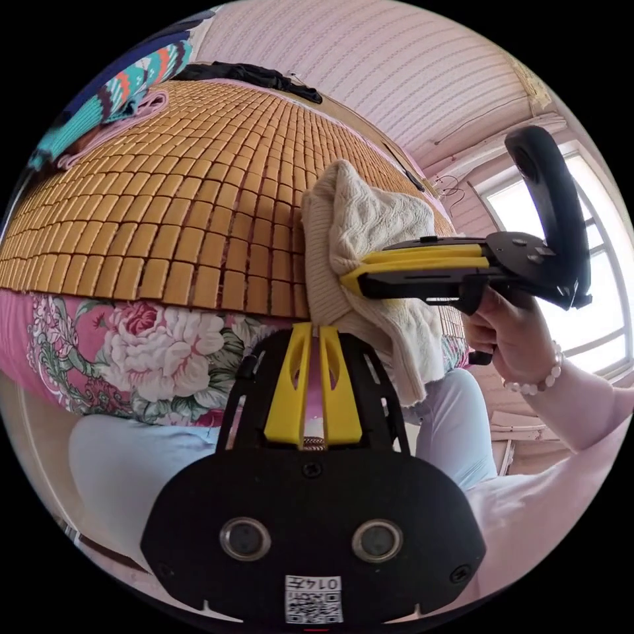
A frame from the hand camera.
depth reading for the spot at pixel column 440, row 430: 319 mm
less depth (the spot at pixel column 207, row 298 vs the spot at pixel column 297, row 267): the spot at pixel column 207, row 298
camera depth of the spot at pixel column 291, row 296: 193 mm
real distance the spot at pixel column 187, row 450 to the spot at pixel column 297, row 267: 225 mm
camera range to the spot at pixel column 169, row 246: 129 mm
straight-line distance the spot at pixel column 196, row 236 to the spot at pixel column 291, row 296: 117 mm
